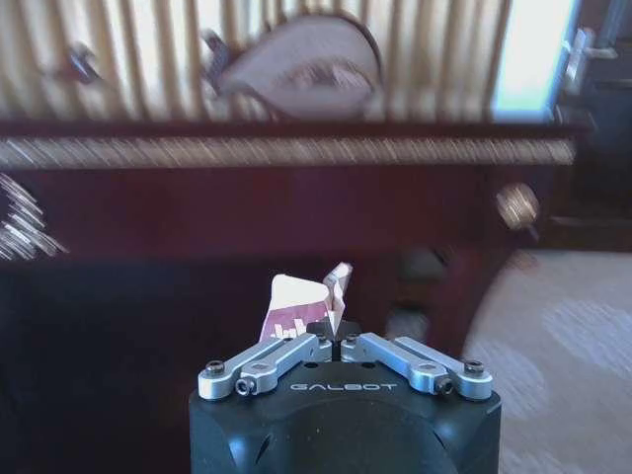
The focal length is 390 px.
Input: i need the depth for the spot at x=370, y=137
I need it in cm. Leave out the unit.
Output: 44.8
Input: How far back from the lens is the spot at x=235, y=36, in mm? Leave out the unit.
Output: 2071
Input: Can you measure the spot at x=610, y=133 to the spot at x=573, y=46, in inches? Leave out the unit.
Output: 16.5
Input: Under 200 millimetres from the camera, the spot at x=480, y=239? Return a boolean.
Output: False
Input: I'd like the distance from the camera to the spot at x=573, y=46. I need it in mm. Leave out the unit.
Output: 1603
